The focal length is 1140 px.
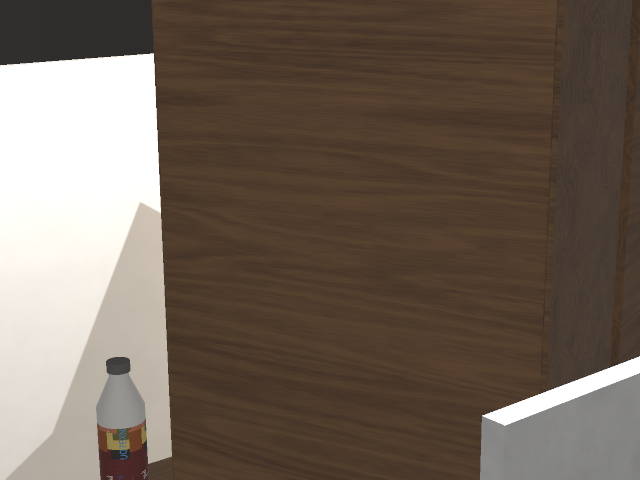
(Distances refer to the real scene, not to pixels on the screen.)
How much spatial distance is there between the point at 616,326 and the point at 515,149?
1.079ft

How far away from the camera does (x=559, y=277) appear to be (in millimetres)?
1022

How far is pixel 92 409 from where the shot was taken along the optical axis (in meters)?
1.749

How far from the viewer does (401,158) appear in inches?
40.95

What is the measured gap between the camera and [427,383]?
108.1cm

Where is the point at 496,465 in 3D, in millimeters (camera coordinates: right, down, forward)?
(114, 146, 735)

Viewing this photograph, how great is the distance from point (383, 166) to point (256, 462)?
363 mm

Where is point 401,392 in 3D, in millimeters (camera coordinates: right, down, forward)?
(79, 147, 1097)

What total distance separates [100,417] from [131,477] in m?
0.088

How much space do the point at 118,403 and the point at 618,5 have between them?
76.5 centimetres

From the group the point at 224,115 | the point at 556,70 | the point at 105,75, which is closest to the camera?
the point at 556,70

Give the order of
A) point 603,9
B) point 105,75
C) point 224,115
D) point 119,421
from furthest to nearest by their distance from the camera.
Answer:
point 105,75 → point 119,421 → point 224,115 → point 603,9

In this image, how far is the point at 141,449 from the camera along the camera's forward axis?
4.750 ft

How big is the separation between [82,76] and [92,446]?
22.47 inches

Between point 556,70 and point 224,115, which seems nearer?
point 556,70

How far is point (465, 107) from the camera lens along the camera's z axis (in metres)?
0.999

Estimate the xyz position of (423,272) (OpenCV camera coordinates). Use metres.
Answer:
(0.096, 0.030, 1.056)

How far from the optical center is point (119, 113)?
1.679m

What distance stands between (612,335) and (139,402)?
0.593 meters

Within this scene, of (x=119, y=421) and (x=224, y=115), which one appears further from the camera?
(x=119, y=421)

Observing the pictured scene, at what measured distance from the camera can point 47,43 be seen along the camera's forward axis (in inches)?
170.93

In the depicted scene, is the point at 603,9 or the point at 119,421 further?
the point at 119,421

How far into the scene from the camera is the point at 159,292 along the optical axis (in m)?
1.785
